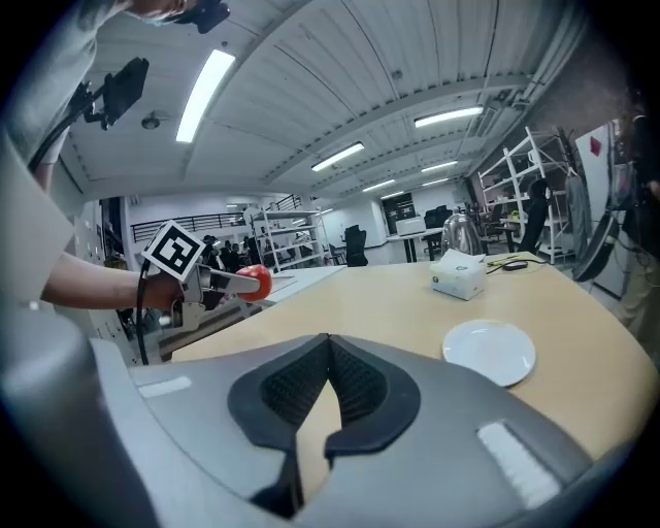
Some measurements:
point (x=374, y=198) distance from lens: 202.0 inches
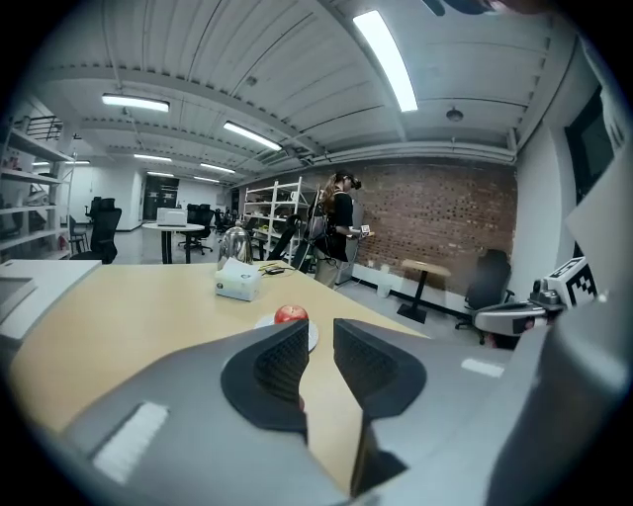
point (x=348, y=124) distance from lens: 84.0 inches
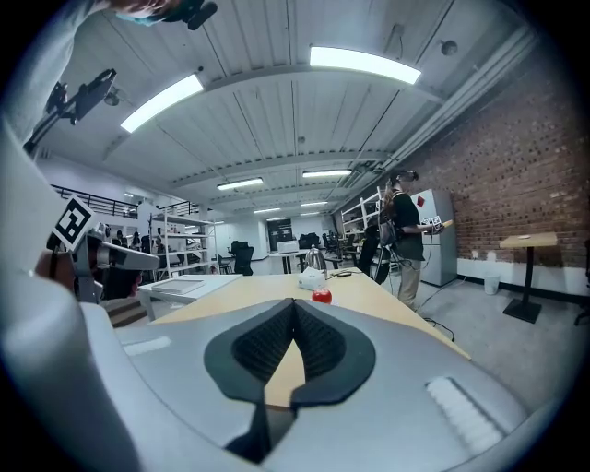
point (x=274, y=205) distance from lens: 200.8 inches
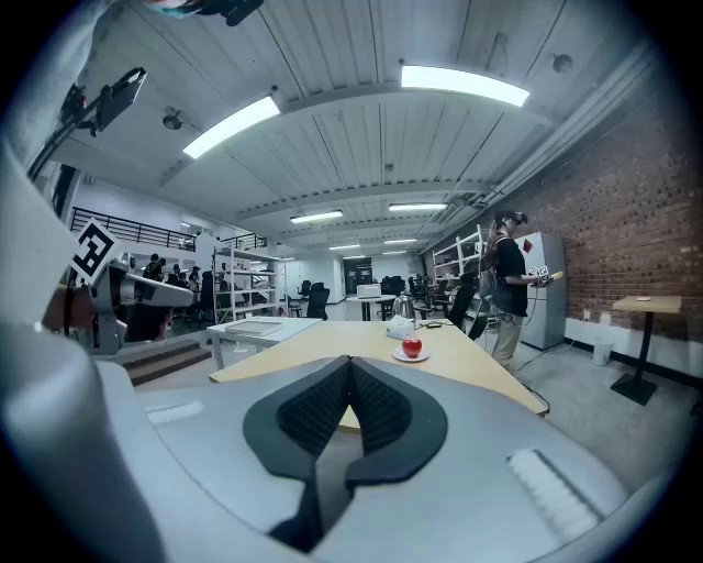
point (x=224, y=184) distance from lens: 88.5 inches
